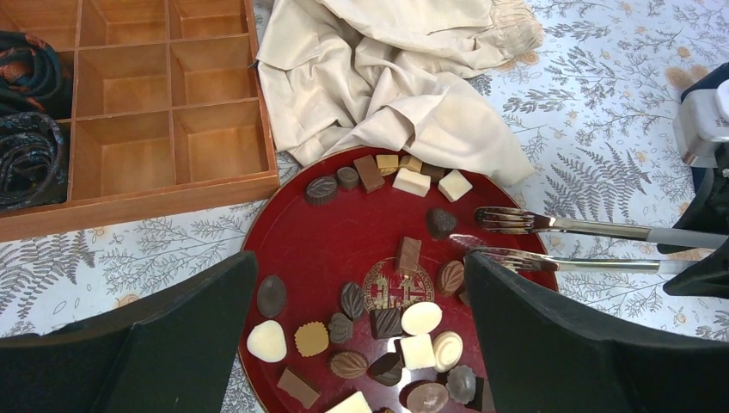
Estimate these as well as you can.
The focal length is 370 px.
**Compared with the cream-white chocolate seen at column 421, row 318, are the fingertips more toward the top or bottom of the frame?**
Top

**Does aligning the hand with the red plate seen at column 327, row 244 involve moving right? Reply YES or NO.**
NO

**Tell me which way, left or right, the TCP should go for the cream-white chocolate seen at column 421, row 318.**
Right

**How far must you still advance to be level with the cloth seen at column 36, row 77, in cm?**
Approx. 21.6 cm

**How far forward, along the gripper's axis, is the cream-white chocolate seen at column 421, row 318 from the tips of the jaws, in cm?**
Approx. 5.8 cm

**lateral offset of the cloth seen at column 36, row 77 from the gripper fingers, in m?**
Left: 0.291 m

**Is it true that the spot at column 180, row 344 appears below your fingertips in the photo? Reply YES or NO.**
YES

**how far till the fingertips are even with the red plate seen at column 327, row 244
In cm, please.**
Approx. 12.6 cm

